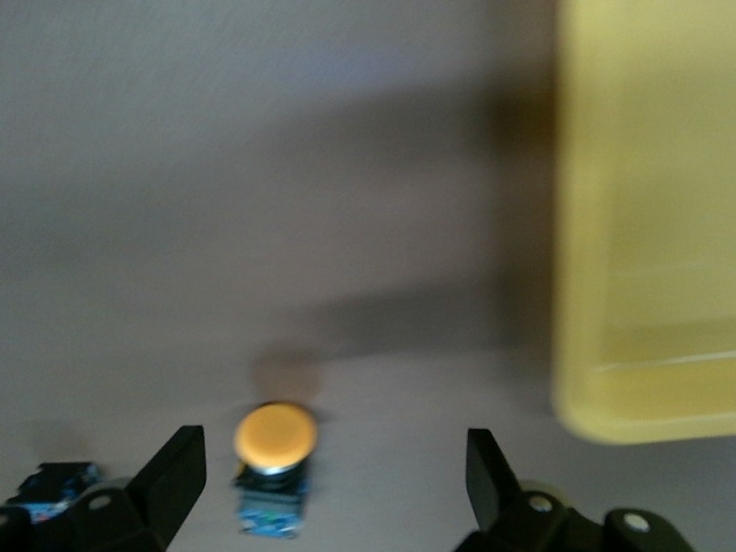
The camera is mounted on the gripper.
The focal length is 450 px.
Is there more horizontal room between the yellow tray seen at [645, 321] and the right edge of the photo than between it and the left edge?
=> no
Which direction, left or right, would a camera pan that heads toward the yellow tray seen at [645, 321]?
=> right
